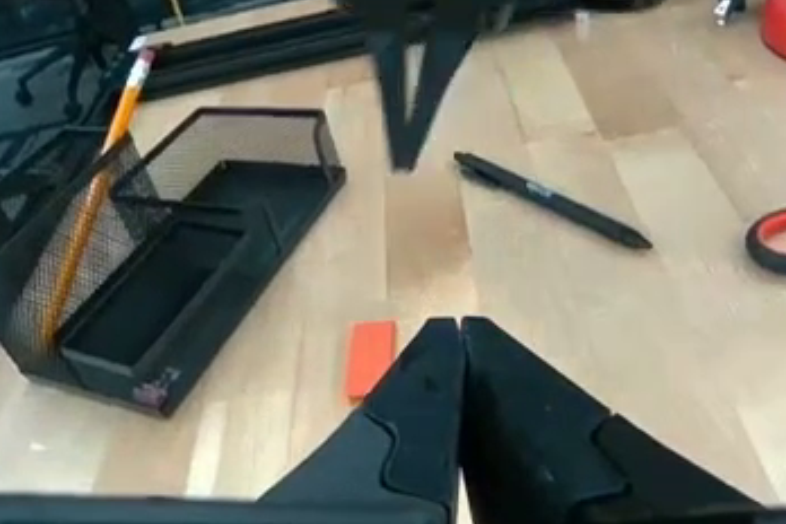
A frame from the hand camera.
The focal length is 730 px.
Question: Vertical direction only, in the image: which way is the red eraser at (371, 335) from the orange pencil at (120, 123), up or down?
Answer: down

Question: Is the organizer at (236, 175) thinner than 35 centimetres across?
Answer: yes

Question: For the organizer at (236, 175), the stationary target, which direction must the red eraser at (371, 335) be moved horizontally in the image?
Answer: left

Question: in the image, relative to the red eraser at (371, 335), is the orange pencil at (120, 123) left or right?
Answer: left

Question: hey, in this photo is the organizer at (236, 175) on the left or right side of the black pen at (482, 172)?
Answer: left

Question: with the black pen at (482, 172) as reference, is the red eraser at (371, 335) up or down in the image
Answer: down

